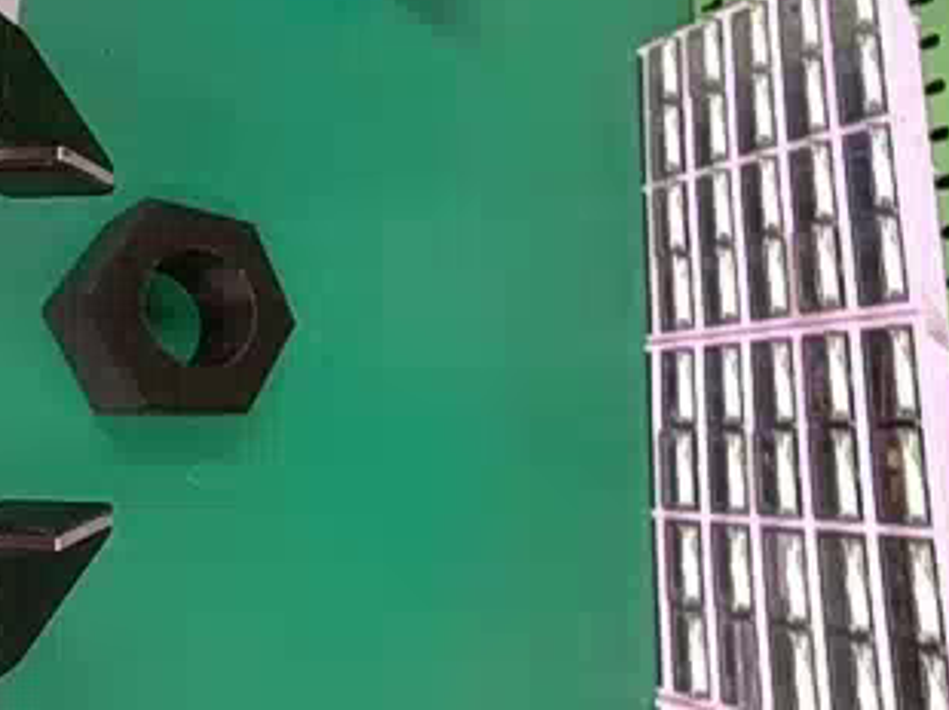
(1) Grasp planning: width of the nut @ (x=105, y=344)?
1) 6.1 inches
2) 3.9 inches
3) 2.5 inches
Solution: 2
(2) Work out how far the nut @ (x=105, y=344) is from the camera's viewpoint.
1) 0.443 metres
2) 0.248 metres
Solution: 2
